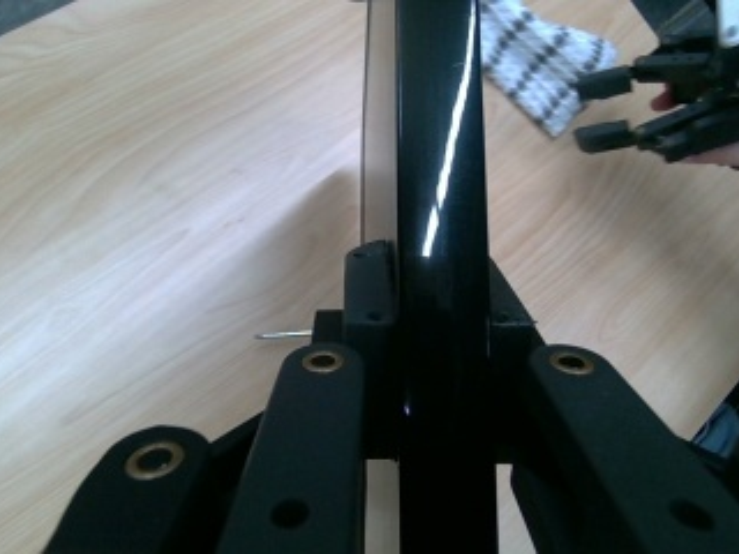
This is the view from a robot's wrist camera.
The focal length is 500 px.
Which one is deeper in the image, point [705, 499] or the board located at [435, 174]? The board located at [435, 174]
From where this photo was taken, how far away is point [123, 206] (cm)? 35.7 cm
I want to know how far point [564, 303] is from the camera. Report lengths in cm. 44.1 cm
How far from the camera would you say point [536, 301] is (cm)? 43.4 cm
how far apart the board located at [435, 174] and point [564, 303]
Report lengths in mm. 396 mm
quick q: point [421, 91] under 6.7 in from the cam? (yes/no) Yes
